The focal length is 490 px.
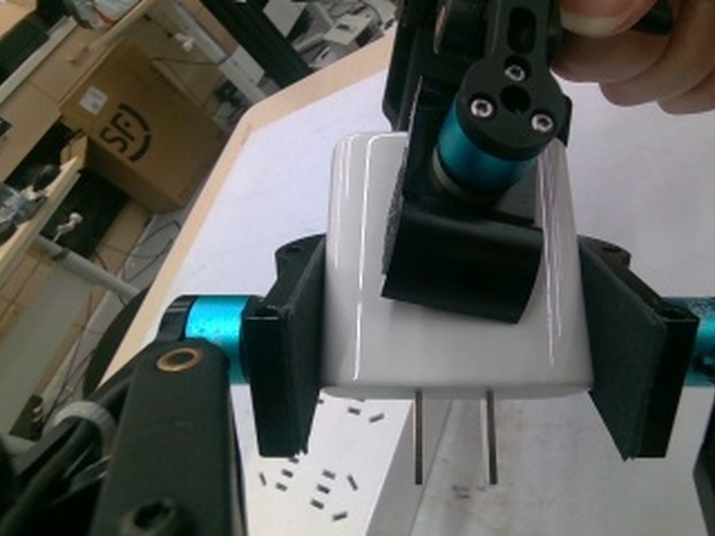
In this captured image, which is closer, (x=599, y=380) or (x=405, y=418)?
(x=599, y=380)

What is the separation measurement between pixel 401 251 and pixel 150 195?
2889mm

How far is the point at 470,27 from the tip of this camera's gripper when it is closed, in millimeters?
65

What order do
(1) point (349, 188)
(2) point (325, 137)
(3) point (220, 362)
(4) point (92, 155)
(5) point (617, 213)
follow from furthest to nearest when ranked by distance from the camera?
(4) point (92, 155)
(2) point (325, 137)
(5) point (617, 213)
(1) point (349, 188)
(3) point (220, 362)

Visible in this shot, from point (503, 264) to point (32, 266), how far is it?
2661 millimetres

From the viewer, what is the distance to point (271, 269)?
400 mm

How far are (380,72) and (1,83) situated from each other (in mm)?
2460

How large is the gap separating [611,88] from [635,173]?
0.119 metres

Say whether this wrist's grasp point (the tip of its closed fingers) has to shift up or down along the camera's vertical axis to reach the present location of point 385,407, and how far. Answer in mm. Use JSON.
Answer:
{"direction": "down", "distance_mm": 55}

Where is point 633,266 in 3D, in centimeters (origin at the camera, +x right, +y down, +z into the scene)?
(12.7, -0.1, 21.1)

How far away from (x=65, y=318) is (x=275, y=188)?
7.414ft

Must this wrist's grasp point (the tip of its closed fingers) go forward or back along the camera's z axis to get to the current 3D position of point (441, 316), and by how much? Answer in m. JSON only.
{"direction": "back", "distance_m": 0.023}

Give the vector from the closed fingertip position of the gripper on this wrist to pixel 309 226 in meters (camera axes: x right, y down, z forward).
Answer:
(-0.059, -0.041, 0.287)

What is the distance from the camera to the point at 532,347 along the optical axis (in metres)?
0.086

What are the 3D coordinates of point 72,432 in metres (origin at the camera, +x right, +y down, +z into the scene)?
(-0.039, 0.023, 0.071)

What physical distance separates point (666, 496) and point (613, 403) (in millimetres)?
113

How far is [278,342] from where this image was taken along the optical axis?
0.076 metres

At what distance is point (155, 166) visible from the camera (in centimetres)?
267.1

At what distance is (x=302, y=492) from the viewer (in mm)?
220

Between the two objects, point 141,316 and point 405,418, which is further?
point 141,316

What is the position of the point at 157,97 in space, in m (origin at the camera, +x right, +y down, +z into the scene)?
(-1.064, -0.918, 2.708)

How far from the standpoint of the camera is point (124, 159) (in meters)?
2.548

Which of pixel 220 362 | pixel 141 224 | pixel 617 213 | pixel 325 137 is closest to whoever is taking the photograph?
pixel 220 362

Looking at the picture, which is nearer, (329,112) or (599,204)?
(599,204)

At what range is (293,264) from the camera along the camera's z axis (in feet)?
0.310

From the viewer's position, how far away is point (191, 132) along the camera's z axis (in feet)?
9.318

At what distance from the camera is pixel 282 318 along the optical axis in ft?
0.248
